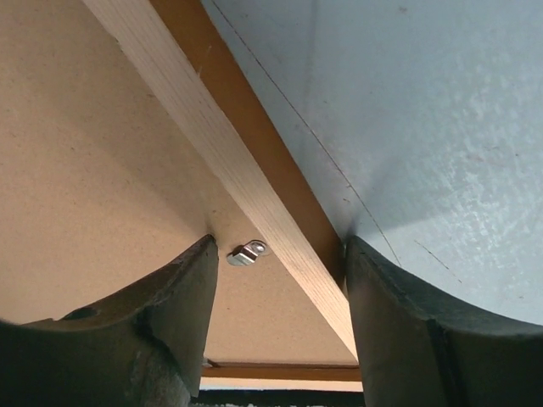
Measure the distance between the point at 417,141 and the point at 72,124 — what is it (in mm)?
116

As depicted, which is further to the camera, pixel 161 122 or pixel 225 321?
pixel 225 321

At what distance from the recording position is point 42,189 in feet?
0.522

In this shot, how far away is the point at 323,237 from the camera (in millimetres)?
136

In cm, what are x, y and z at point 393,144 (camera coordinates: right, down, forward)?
(3.8, -1.8, 11.2)

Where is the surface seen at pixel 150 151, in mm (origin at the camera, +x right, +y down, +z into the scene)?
(-42, -18, 130)

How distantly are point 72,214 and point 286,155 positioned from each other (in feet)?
0.349

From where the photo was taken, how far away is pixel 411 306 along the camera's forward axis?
0.080 metres

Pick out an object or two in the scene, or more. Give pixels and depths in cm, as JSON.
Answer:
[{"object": "small metal clip", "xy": [248, 251], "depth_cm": 15.3}]

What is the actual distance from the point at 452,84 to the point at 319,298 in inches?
3.60

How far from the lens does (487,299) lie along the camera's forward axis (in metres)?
0.154

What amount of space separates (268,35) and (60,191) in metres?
0.114

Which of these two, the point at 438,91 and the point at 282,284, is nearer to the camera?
the point at 438,91

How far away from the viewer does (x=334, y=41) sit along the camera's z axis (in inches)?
3.73

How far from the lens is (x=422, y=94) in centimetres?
9.9

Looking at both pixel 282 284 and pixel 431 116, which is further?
pixel 282 284

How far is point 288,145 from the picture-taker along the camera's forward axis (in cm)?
12.2

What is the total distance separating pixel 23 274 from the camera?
222 millimetres
